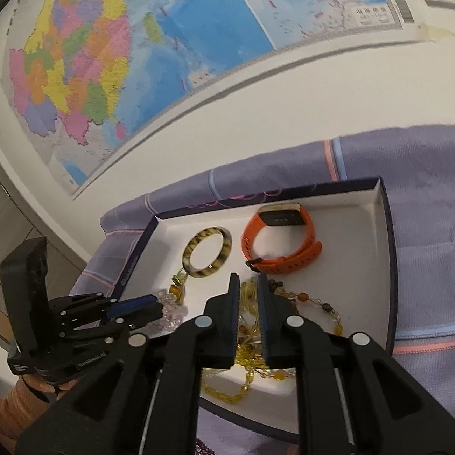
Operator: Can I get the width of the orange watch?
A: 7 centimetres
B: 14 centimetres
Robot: A: 7 centimetres
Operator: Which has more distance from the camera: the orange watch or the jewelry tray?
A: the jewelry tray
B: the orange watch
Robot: B: the orange watch
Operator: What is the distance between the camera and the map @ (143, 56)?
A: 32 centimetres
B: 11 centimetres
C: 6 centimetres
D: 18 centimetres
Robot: D: 18 centimetres
